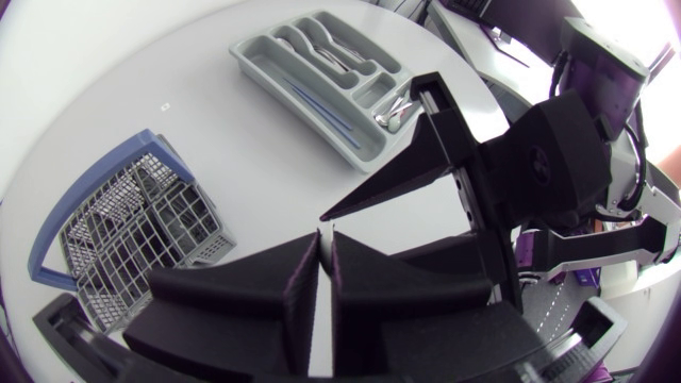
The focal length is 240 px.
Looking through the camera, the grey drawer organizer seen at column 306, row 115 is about 37.5 centimeters away.
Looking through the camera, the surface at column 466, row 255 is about 10.0 centimeters away.
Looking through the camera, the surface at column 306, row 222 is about 35.5 centimeters away.
